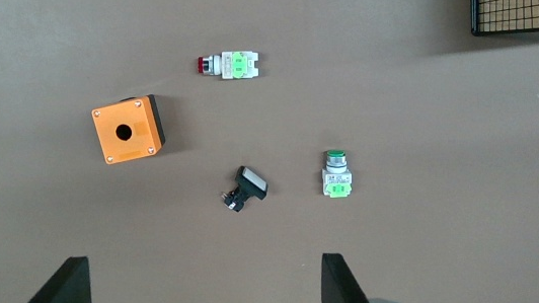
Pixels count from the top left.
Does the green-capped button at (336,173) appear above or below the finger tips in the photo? The green-capped button at (336,173) appears above the finger tips in the photo.
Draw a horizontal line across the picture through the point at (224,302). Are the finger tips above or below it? In the picture, the finger tips are above the point at (224,302).
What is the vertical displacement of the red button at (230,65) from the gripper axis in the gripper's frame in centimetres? Looking through the wrist camera, the vertical separation between the gripper's forward line and the red button at (230,65) is 9.5 centimetres up.
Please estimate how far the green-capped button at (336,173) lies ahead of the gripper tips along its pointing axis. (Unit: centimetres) Moving straight along its axis, the tool tip reaches the level of the green-capped button at (336,173) after 38.7 centimetres.
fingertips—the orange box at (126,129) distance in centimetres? The orange box at (126,129) lies roughly 38.6 centimetres from the fingertips.
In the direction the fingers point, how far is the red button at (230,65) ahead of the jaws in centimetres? Looking down the gripper's axis, the fingertips are behind the red button at (230,65) by 38.0 centimetres.
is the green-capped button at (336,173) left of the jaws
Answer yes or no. no
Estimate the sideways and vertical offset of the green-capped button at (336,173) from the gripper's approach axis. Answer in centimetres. In the end effector's frame, pointing the fingers straight at the green-capped button at (336,173) calls for a shift of 15.6 centimetres right and 5.7 centimetres down.
